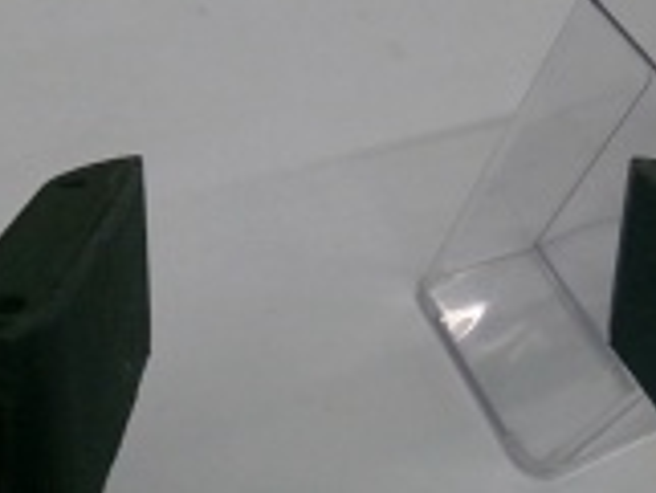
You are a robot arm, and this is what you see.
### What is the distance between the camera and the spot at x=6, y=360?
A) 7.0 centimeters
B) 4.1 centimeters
A

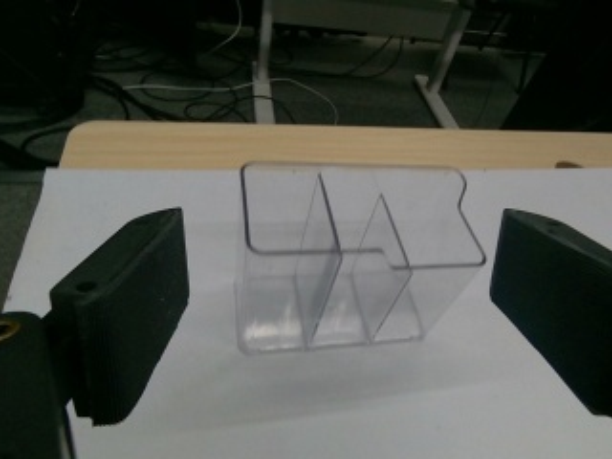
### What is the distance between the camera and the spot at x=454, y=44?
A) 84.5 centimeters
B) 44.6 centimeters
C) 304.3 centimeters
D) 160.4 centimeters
D

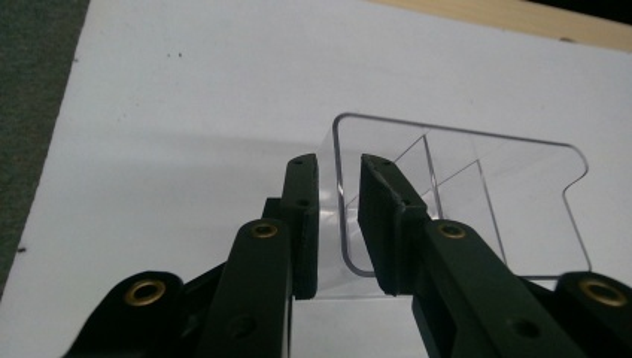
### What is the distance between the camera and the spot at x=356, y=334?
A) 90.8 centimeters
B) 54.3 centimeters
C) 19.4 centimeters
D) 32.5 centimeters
C

